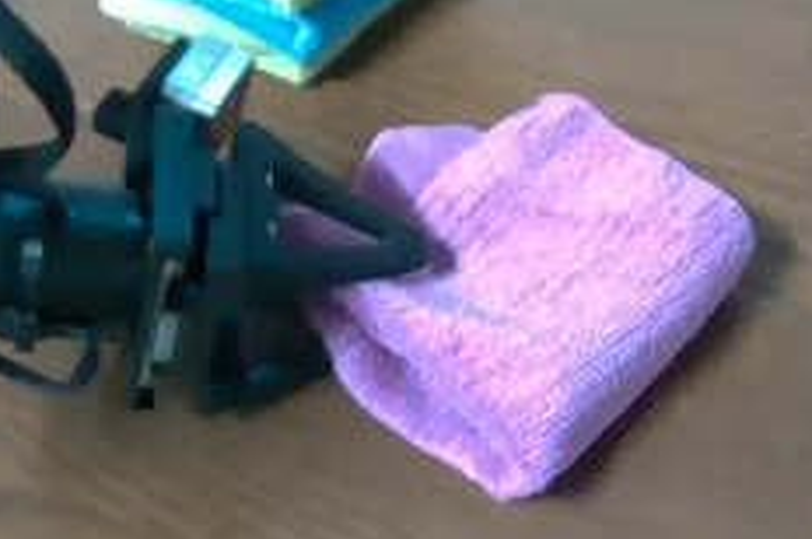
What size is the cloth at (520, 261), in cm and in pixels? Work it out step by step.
Actual span ≈ 14.5 cm
Opposite edges: (404, 437), (614, 122)
Apparent span = √((614 - 404)² + (437 - 122)²) = 379 px
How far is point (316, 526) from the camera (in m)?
0.412
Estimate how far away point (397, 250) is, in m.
0.414
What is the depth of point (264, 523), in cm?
41.9
